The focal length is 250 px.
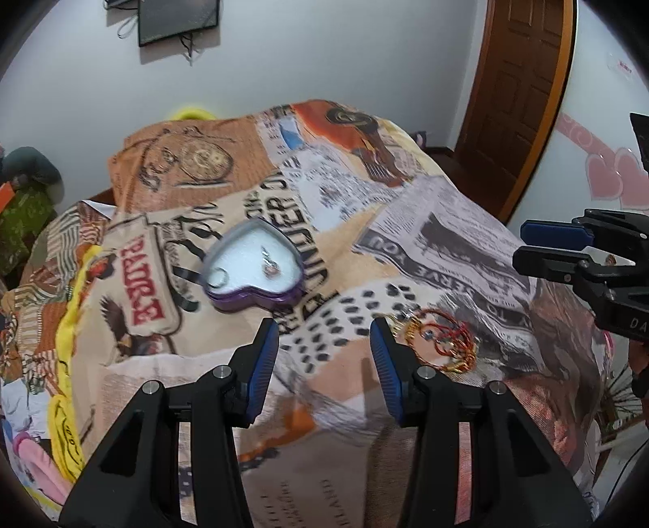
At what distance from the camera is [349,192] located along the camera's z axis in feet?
1.09

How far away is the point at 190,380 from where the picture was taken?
0.17 metres

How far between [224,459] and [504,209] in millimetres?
1477

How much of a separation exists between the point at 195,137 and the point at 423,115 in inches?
70.77

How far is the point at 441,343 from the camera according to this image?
173 mm

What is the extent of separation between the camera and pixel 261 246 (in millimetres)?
252

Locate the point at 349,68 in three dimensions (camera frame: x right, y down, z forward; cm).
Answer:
(14.8, -116.1, 116.8)

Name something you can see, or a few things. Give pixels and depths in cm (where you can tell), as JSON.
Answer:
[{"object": "ring", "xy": [220, 277]}, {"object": "printed bedspread", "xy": [426, 243], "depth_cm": 28.2}, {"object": "purple heart-shaped jewelry box", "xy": [255, 266], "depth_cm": 23.8}, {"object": "wooden door", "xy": [515, 101]}]

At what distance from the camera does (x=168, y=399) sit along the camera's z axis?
0.06m

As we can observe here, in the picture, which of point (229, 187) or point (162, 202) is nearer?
point (162, 202)

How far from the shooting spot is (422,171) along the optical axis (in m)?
0.54

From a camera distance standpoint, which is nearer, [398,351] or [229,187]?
[398,351]

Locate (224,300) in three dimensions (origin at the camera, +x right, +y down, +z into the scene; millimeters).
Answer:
(-92, 35, 214)

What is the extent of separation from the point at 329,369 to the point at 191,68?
4.585ft

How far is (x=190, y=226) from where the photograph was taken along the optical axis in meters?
0.31

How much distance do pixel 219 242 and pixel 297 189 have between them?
164mm

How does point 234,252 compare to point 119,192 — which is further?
point 119,192

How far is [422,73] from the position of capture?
132.2 centimetres
